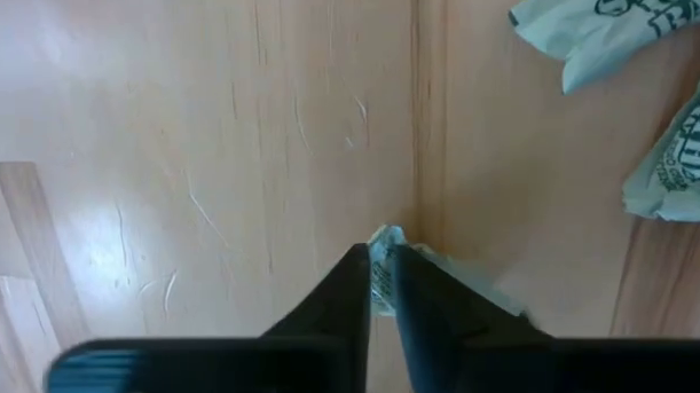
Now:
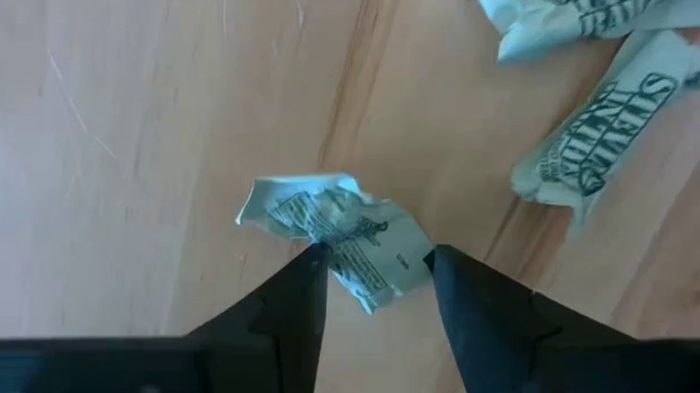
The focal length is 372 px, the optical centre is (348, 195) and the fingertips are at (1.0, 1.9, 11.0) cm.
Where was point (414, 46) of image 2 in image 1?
[473, 100]
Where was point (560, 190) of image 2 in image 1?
[693, 199]
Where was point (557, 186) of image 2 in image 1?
[686, 194]
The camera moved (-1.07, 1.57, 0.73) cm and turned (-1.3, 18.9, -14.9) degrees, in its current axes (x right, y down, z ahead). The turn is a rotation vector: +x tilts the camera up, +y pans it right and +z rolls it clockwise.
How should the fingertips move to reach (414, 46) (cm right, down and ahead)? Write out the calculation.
Same point in image 1: (473, 100)
Lens distortion: small
With the camera's turn undone = (473, 100) rotated by (1.3, -18.9, 14.9) degrees = (367, 115)
Disparity in y = 115 - 46 = 69 px
Pixels from centre = 115 - 195 = -80 px
Depth = (focal length · move down - pixels from centre · move ahead) / disparity = (372 · 1.57 - (-80) · 0.73) / 69 = (584.04 - (-58.4)) / 69 = 642.44 / 69 = 9.3 cm
Right of the camera = (x - centre x) · depth / focal length = (414 - 348) · 9.3 / 372 = 1.7 cm
Down from the camera = (y - centre y) · depth / focal length = (46 - 195) · 9.3 / 372 = -3.7 cm
Offset = (right, down, depth) - fingertips = (1.7, -3.7, 9.3) - (1.0, 1.9, 11.0) = (0.7, -5.6, -1.7) cm
Between the fingers? no
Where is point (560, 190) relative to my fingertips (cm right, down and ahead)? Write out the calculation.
Same point in image 1: (693, 199)
Lens distortion: small
With the camera's turn undone = (693, 199) rotated by (1.3, -18.9, 14.9) degrees = (505, 248)
Disparity in y = 248 - 190 = 58 px
Pixels from centre = 248 - 195 = 53 px
Depth = (focal length · move down - pixels from centre · move ahead) / disparity = (372 · 1.57 - 53 · 0.73) / 58 = (584.04 - 38.69) / 58 = 545.35 / 58 = 9.4 cm
Right of the camera = (x - centre x) · depth / focal length = (560 - 348) · 9.4 / 372 = 5.4 cm
Down from the camera = (y - centre y) · depth / focal length = (190 - 195) · 9.4 / 372 = -0.1 cm
Offset = (right, down, depth) - fingertips = (5.4, -0.1, 9.4) - (1.0, 1.9, 11.0) = (4.4, -2.0, -1.6) cm
Between the fingers? no
